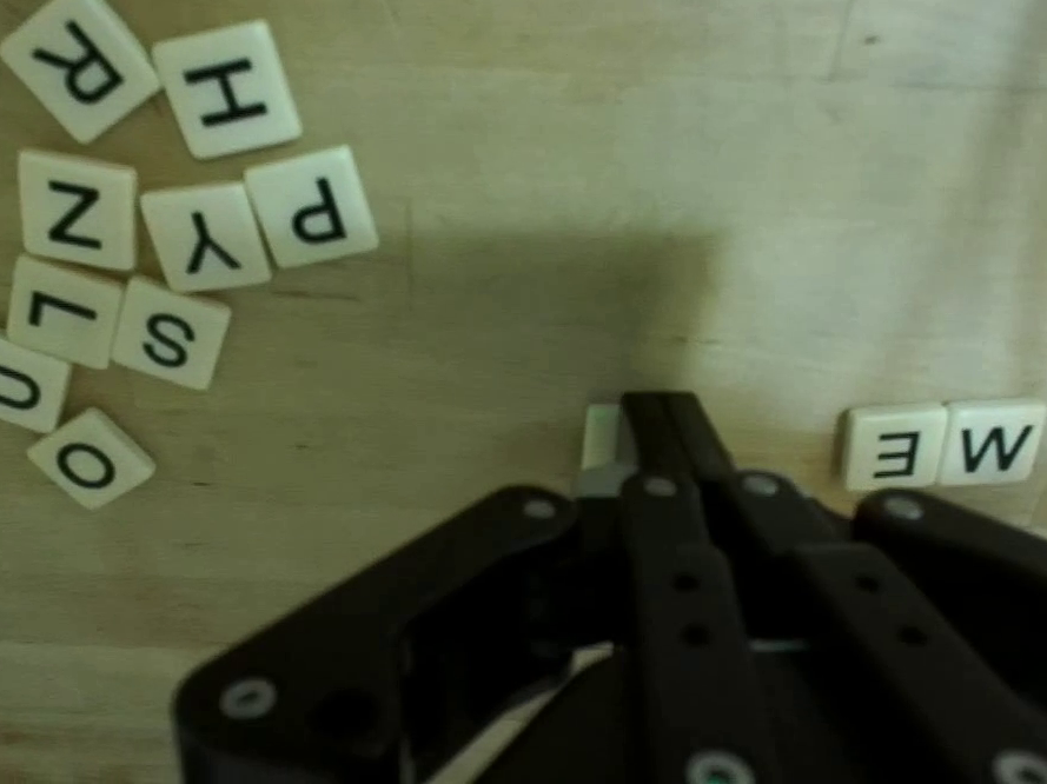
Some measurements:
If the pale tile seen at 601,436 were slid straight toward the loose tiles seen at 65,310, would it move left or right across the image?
left

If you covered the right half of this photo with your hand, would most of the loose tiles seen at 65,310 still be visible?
yes

